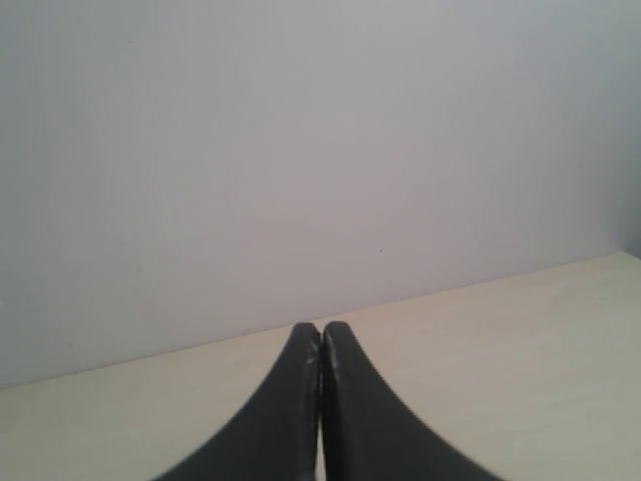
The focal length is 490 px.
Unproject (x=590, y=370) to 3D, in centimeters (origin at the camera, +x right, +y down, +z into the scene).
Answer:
(26.8, 14.7, 49.2)

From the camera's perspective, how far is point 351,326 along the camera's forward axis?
2.224 feet

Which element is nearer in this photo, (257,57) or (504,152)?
(257,57)

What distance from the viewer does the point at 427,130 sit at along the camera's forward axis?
2.058 ft

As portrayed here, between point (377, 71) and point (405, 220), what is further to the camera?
point (405, 220)

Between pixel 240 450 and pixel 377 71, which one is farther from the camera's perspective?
pixel 377 71

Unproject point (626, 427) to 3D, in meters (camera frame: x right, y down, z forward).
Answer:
(0.255, 0.171, 0.413)

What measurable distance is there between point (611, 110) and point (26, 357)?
2.783 feet

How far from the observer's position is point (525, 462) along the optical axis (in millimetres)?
401

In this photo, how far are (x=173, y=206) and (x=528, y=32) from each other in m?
0.486

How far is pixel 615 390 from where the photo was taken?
45.7cm

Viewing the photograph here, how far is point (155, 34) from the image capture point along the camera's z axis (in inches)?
22.34

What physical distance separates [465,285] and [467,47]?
0.317 m

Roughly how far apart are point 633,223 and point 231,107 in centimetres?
56.3

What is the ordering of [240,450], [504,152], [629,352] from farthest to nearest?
[504,152], [629,352], [240,450]

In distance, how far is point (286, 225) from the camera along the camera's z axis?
656 mm

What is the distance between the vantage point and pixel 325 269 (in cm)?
67.9

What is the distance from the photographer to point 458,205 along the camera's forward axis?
66.2 cm

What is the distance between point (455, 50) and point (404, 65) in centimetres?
6.3

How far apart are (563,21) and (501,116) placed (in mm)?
126

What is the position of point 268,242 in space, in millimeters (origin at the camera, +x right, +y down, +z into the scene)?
(-67, 27, 662)

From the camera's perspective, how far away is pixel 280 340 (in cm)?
68.1

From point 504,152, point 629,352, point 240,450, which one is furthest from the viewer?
point 504,152
